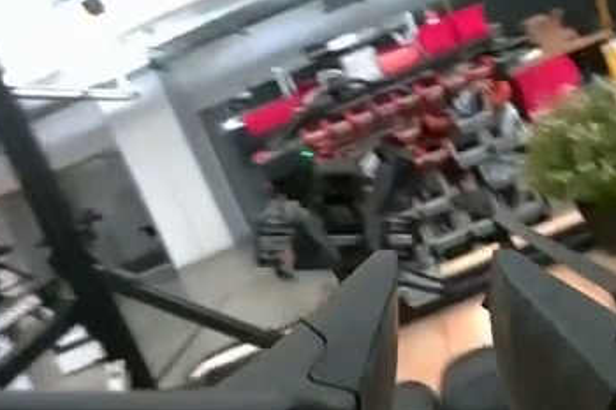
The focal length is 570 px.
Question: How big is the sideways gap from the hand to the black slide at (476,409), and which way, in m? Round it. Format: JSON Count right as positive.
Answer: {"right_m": 0.05}

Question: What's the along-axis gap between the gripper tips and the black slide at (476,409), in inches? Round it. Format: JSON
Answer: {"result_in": 8}

